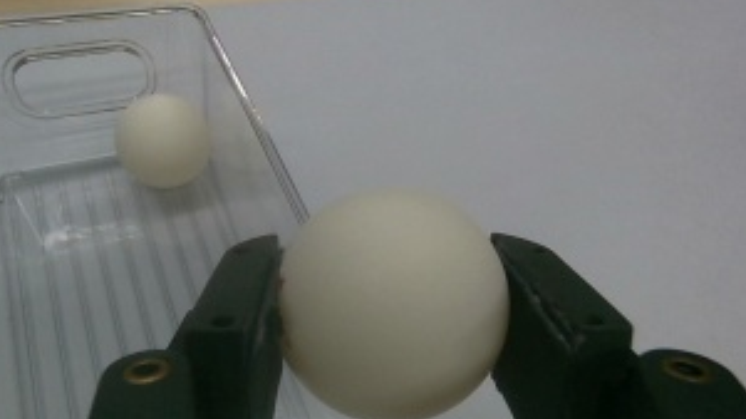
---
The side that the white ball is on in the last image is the left.
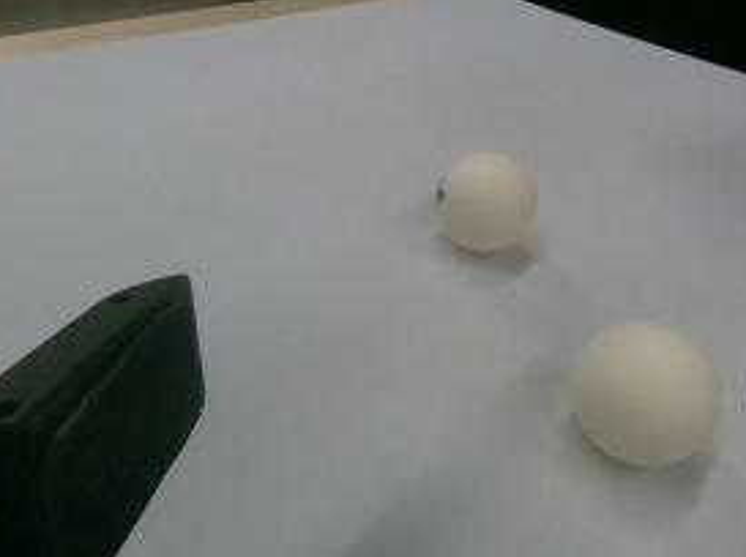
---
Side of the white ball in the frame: right.
